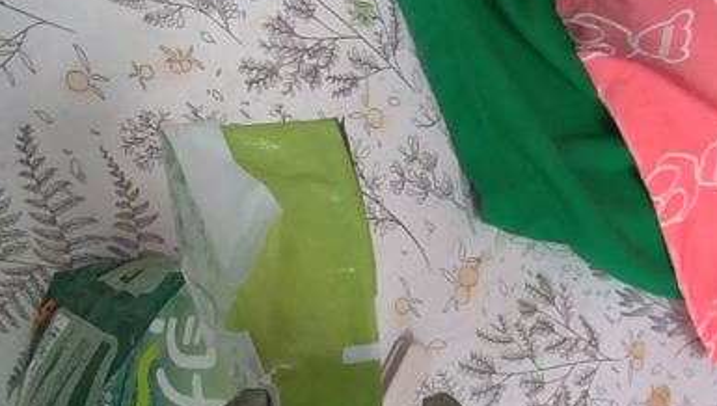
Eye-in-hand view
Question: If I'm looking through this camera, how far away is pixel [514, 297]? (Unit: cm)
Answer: 43

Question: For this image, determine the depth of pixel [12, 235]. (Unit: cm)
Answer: 30

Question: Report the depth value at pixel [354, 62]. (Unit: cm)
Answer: 38

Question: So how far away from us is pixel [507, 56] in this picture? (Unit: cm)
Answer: 42

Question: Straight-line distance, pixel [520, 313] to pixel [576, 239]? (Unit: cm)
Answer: 5

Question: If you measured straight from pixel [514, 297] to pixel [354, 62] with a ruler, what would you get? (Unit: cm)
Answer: 15

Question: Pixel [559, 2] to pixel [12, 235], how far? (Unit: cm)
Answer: 28

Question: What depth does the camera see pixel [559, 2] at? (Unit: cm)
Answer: 41

